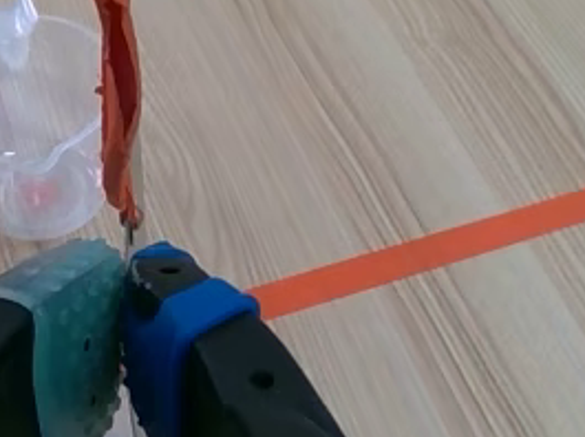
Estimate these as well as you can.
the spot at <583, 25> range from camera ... 59.2cm
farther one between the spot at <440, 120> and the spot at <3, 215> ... the spot at <440, 120>
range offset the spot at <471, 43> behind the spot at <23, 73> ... 12.3cm
